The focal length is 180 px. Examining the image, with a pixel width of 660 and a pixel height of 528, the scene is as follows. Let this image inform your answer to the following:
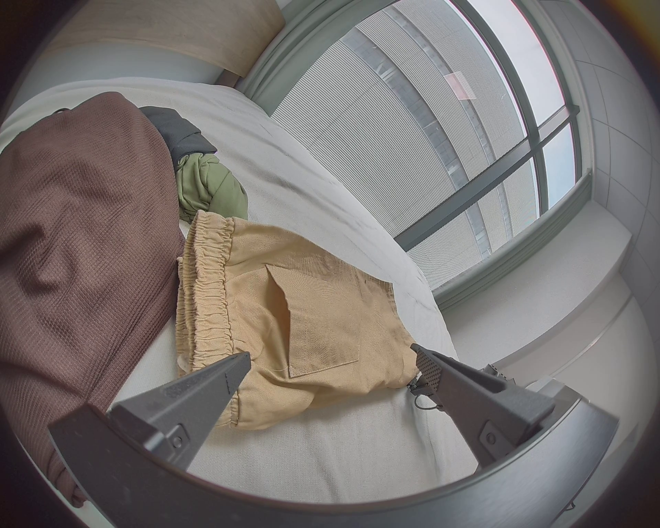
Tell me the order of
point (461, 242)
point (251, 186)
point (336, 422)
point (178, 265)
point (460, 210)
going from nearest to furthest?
point (178, 265)
point (336, 422)
point (251, 186)
point (460, 210)
point (461, 242)

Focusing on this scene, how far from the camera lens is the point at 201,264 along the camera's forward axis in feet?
0.365

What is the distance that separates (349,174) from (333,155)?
0.556 ft

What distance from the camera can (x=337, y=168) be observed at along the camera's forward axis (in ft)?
3.606

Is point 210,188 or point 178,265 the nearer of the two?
point 178,265

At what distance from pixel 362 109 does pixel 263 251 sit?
1179 mm

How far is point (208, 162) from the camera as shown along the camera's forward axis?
0.180m

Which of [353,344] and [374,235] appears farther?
[374,235]

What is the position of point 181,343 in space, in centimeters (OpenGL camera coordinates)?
(-11.0, -5.9, -10.1)

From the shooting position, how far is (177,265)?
0.130 metres

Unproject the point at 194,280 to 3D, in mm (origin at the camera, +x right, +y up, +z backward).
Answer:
(-98, -11, -109)

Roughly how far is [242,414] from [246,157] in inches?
17.45

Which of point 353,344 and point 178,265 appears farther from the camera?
point 353,344

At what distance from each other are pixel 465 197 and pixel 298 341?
159.6cm

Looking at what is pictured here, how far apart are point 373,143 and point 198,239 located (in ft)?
4.013

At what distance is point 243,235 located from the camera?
0.483 ft

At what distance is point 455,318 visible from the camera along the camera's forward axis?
5.588ft

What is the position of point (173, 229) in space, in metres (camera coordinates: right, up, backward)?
(-0.148, 0.033, -0.133)

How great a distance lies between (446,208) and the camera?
124.9 cm

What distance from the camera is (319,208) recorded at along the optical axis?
18.94 inches

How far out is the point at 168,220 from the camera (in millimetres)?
129

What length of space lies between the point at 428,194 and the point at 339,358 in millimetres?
1462

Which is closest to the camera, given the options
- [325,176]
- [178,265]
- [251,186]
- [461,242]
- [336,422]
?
[178,265]
